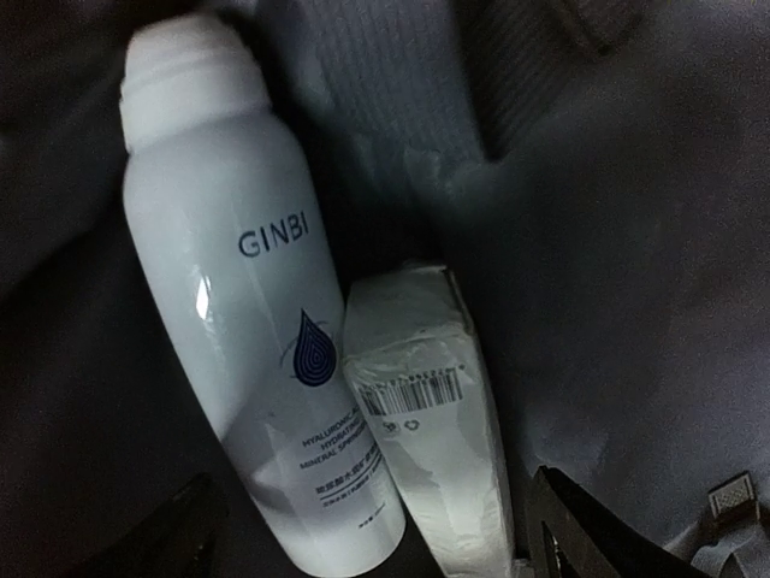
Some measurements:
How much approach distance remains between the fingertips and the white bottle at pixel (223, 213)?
0.9 cm.
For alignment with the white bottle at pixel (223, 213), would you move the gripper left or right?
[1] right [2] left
2
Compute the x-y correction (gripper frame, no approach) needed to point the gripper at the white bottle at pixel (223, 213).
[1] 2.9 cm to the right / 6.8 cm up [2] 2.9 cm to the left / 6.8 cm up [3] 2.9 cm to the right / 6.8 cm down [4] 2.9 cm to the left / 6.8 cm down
2
